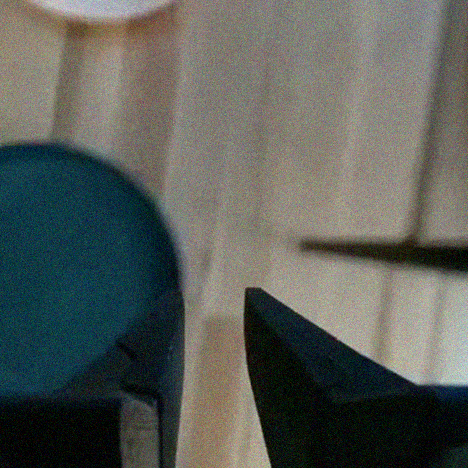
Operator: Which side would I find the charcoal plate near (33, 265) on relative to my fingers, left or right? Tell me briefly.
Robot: left
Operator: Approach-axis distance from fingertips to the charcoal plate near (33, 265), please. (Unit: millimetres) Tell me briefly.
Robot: 183 millimeters forward.
